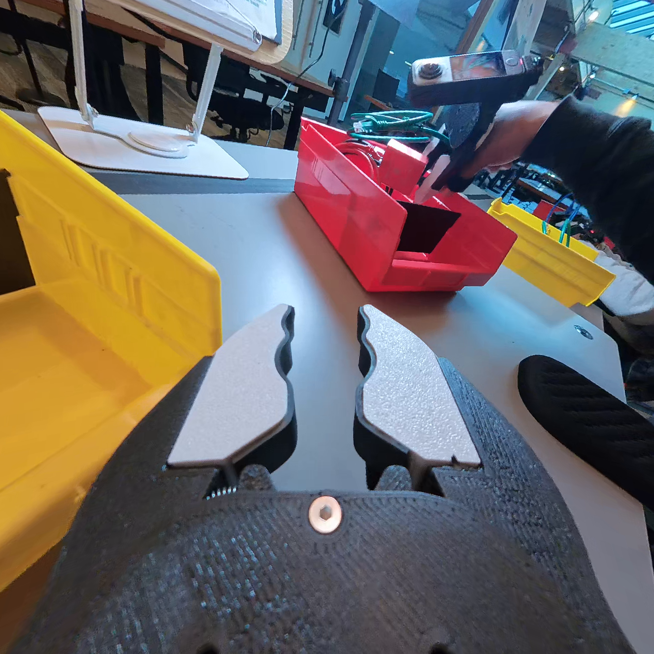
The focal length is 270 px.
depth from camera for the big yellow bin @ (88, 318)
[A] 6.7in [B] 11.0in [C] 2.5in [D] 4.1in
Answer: [A]
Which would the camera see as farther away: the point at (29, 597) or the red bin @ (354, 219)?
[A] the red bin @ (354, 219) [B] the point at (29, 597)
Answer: [A]
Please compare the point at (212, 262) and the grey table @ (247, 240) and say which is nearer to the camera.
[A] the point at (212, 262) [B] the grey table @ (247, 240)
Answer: [A]
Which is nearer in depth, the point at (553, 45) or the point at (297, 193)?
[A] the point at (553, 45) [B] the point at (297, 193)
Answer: [B]
